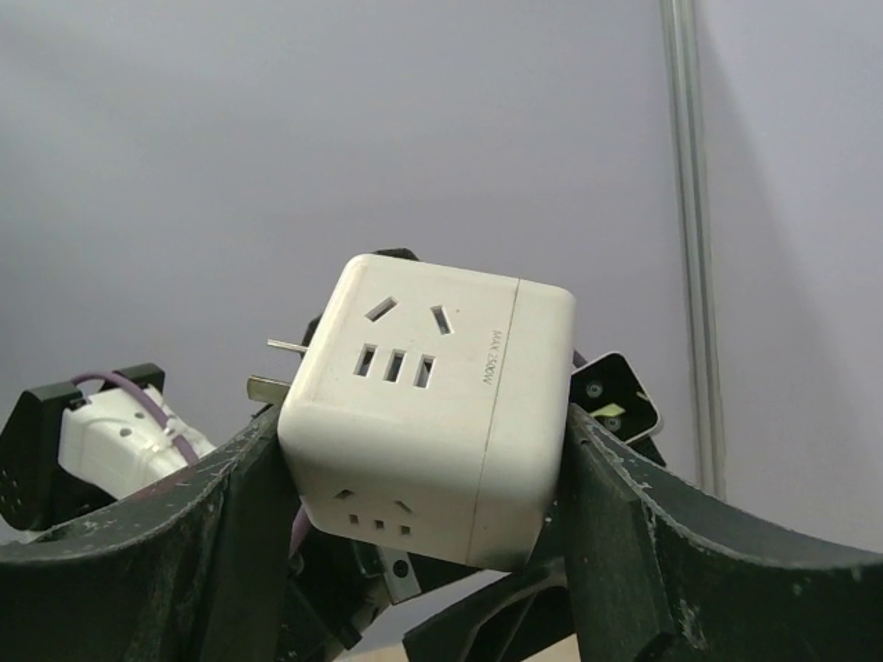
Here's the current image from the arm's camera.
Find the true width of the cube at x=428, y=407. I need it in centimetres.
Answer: I'd estimate 5.5 cm.
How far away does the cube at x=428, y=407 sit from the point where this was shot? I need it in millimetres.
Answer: Its depth is about 117 mm.
